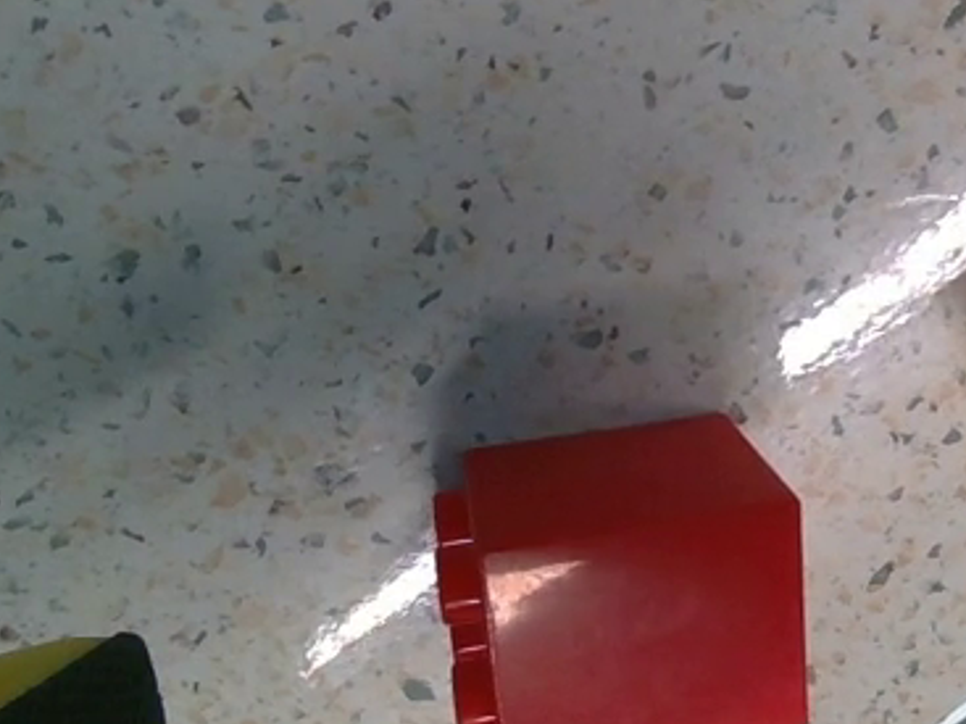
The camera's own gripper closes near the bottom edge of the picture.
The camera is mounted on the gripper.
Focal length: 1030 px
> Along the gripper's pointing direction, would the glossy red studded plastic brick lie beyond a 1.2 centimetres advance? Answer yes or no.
Yes
